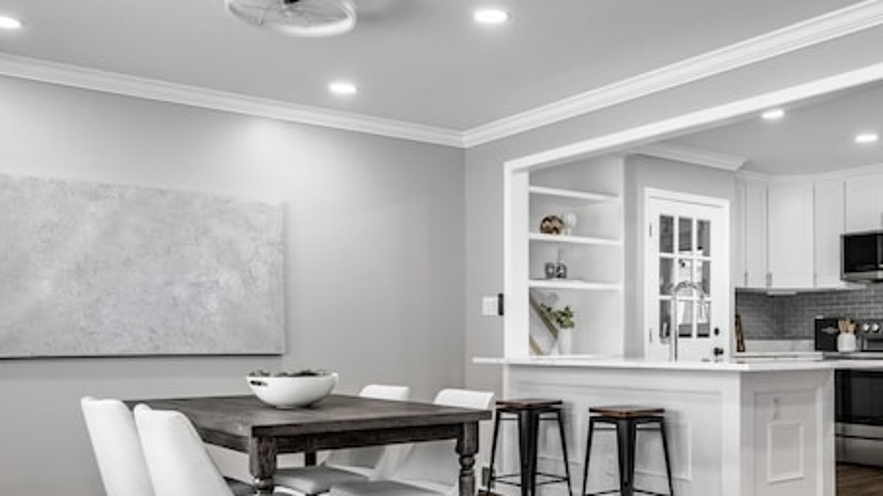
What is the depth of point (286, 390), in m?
3.62
